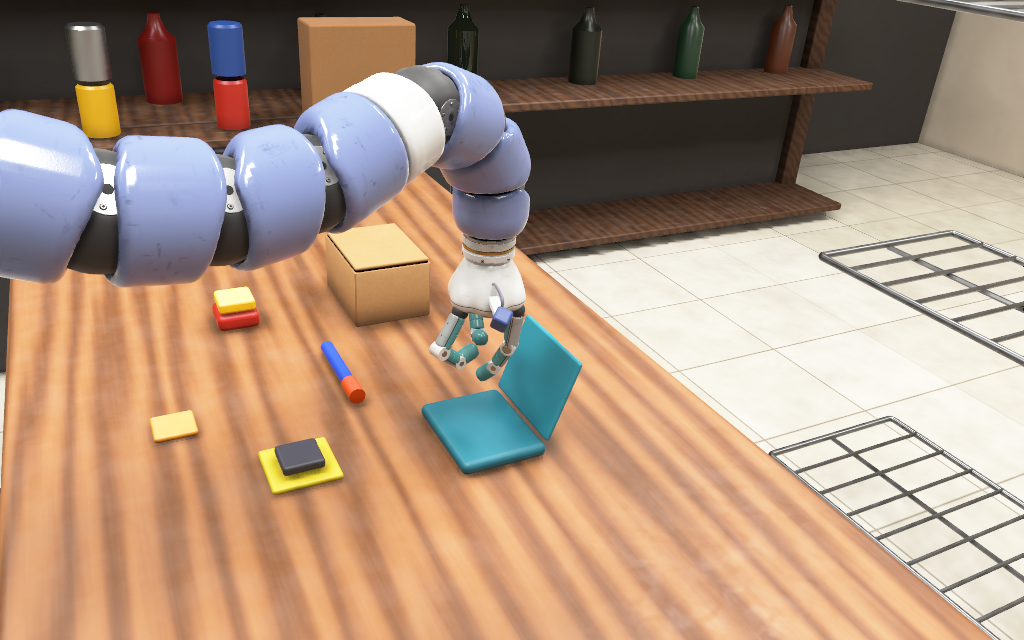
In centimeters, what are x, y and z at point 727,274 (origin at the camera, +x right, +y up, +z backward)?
(87.2, 18.4, -336.8)

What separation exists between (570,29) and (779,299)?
4.444ft

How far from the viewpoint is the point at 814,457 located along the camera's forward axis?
229.4 cm

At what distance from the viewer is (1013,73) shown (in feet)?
15.872

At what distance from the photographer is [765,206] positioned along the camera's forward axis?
3888mm

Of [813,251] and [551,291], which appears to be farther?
[813,251]

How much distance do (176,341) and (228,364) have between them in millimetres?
105

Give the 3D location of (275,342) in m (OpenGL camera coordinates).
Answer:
(-0.342, -0.033, -1.204)

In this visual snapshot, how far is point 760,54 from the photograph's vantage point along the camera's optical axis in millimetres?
3841

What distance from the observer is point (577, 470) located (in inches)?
38.75

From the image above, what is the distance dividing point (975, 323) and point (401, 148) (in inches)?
119.52

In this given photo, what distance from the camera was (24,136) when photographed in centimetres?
51.6

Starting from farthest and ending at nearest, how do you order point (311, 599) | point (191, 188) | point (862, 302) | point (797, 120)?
1. point (797, 120)
2. point (862, 302)
3. point (311, 599)
4. point (191, 188)

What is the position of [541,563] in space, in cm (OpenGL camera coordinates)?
(3.0, -24.8, -84.6)

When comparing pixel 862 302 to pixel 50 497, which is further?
pixel 862 302

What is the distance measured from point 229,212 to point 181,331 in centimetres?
69.2

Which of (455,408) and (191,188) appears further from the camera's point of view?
(455,408)

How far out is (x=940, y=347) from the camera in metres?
2.920

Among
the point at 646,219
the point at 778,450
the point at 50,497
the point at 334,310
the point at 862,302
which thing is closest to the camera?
the point at 50,497

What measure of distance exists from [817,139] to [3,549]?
16.396 ft

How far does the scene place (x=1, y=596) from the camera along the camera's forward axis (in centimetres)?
76.8

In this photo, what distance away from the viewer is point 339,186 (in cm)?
65.2

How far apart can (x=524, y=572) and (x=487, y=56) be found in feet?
8.933
